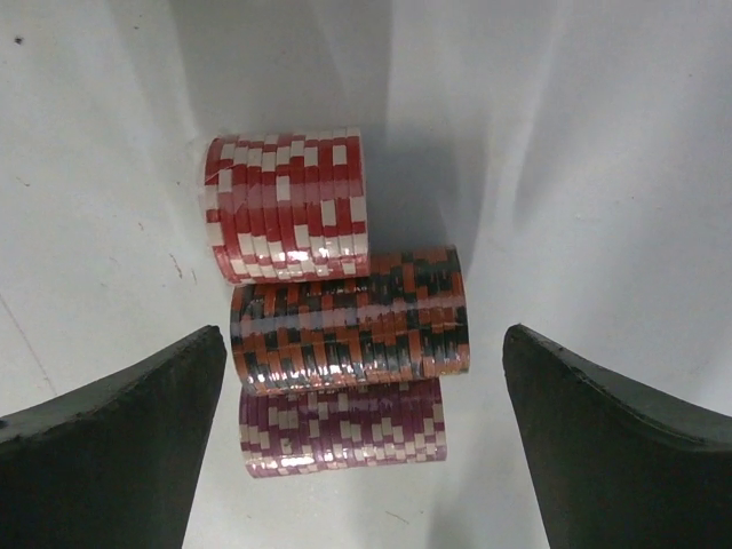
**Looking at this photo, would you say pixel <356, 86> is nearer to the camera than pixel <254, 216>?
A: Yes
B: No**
B

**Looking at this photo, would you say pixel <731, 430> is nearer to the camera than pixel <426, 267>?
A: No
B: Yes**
B

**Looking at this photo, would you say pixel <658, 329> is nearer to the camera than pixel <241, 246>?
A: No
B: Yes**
A

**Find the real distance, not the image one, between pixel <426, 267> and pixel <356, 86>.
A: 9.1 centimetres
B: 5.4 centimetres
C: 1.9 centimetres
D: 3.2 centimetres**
B

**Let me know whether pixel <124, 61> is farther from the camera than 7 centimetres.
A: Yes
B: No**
A

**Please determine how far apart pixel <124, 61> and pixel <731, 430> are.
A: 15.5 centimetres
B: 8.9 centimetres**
A

